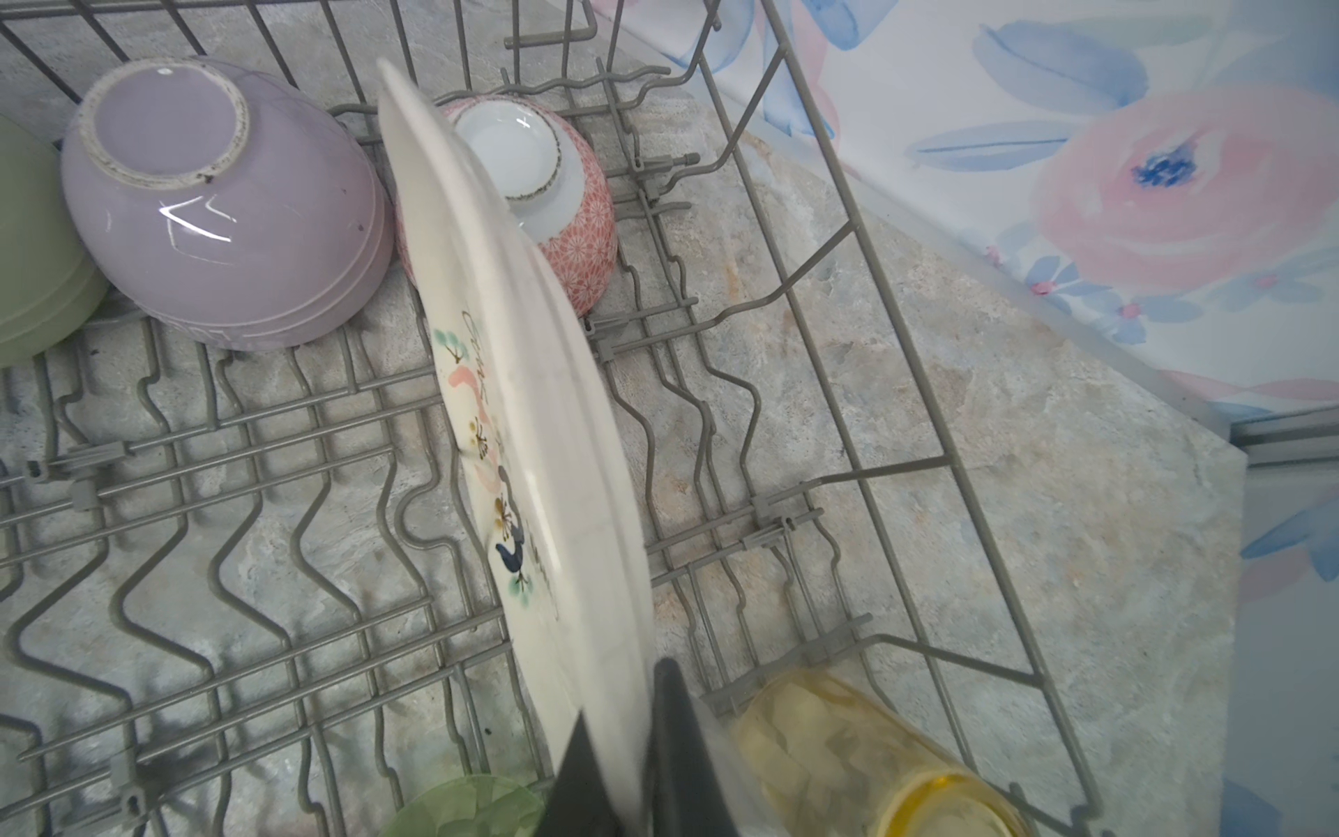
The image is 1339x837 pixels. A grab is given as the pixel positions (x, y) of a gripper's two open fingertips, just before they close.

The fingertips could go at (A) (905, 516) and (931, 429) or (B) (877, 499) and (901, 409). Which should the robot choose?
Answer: A

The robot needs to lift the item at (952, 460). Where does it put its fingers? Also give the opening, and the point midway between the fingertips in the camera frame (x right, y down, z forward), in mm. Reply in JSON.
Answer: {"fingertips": [[905, 506], [927, 435]], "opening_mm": 40, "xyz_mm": [151, 25, 249]}

